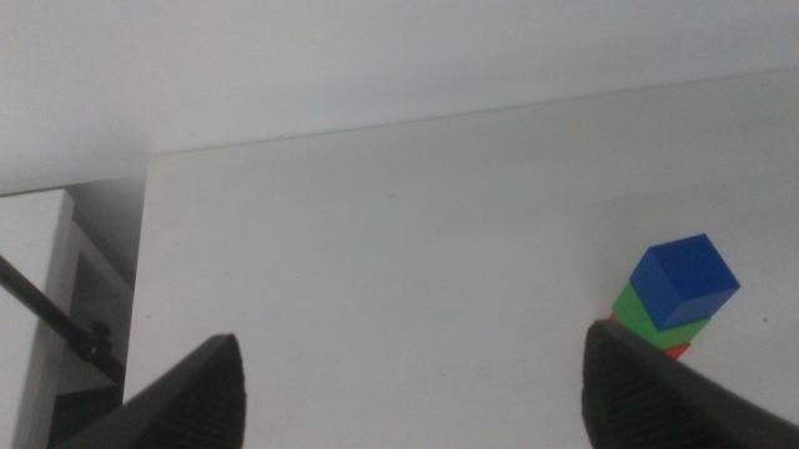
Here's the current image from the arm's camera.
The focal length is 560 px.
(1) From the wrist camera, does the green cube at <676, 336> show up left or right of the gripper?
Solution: Should be right.
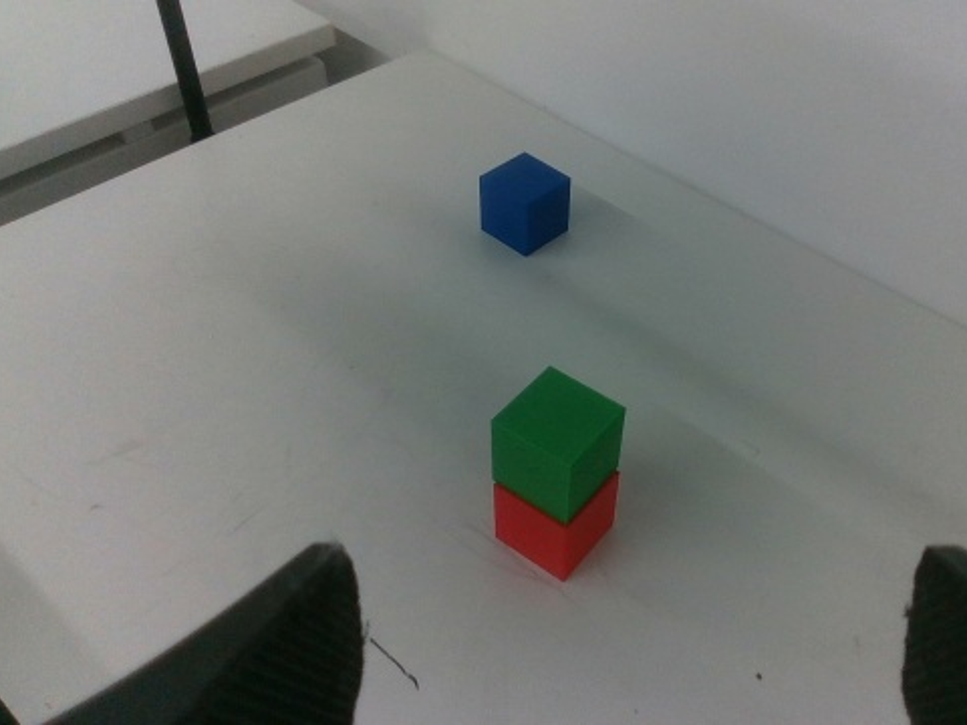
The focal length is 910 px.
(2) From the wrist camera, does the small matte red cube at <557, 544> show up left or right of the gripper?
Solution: Should be left.
